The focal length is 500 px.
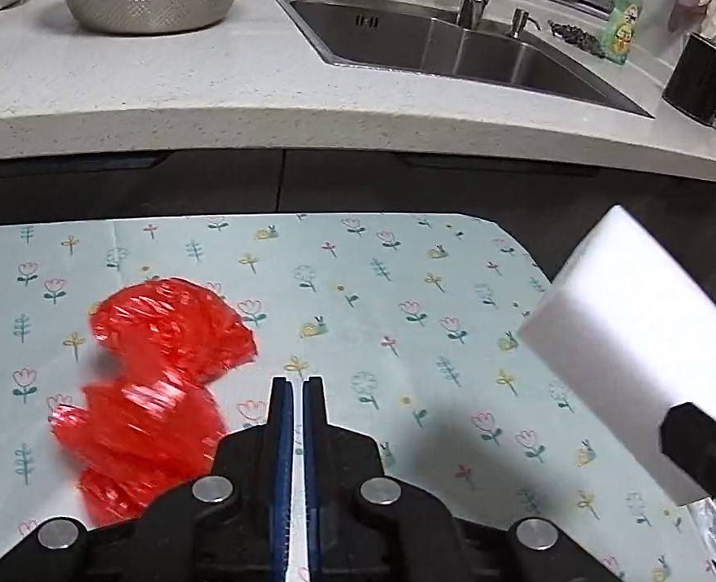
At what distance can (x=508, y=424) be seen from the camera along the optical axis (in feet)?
0.964

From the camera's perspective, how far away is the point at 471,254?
41.4 centimetres

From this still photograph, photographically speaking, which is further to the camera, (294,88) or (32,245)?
(294,88)

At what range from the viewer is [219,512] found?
7.4 cm

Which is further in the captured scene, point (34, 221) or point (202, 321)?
point (34, 221)

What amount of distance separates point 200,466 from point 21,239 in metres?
0.252

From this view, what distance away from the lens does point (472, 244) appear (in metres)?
0.423

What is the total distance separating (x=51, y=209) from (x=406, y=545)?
1.405 feet

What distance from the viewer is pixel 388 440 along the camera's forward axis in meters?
0.271

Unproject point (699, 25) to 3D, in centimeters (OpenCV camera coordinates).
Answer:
(80.4, -57.4, 82.6)

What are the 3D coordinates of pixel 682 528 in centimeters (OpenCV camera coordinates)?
(21.9, 15.8, 25.3)

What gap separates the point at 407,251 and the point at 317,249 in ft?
0.238

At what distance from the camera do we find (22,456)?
0.209 metres

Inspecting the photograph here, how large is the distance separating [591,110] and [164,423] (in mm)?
652

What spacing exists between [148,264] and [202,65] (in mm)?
227

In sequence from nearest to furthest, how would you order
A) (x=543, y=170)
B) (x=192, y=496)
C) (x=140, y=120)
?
(x=192, y=496), (x=140, y=120), (x=543, y=170)

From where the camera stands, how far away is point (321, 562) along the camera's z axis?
0.228 feet

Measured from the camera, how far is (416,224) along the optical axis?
16.86 inches

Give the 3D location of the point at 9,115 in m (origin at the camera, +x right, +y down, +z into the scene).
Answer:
(-0.277, -0.139, 0.313)

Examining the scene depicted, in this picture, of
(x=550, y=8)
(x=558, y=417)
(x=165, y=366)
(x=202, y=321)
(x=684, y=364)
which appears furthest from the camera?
(x=550, y=8)

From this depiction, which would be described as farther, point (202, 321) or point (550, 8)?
point (550, 8)

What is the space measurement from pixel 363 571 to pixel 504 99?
561 millimetres

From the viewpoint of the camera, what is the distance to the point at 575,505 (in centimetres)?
25.9
